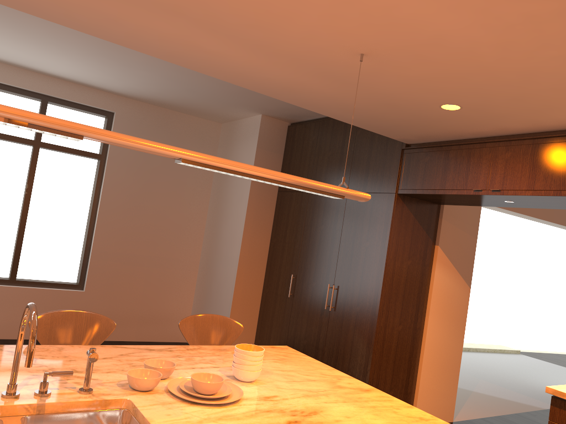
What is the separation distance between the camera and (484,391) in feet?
20.9

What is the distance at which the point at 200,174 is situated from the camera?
6.58m

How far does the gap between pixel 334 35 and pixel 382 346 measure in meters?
2.97

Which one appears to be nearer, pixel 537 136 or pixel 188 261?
pixel 537 136

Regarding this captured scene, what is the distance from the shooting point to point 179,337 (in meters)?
6.50

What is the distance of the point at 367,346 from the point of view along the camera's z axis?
440 cm

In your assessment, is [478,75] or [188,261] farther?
[188,261]

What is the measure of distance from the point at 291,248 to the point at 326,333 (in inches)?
44.3

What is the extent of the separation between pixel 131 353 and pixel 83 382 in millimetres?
495

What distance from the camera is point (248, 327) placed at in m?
5.87

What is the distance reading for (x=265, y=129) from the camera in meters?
5.88

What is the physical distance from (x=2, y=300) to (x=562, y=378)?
829 centimetres

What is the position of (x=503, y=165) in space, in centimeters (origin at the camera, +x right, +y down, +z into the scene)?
(162, -34, 360)

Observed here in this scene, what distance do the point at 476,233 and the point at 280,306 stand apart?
2.26 m

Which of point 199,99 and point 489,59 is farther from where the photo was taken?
point 199,99

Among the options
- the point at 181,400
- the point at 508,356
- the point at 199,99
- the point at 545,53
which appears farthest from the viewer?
the point at 508,356

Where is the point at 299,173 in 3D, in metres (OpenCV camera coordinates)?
(0.19, -0.45, 5.70)

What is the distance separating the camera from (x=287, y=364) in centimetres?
265

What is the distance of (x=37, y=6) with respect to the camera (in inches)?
101

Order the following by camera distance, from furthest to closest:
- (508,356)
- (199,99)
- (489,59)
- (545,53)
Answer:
(508,356) → (199,99) → (489,59) → (545,53)

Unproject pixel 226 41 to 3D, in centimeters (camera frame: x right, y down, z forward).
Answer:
(-31, -93, 265)

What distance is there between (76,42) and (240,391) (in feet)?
11.7

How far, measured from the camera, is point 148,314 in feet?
20.6
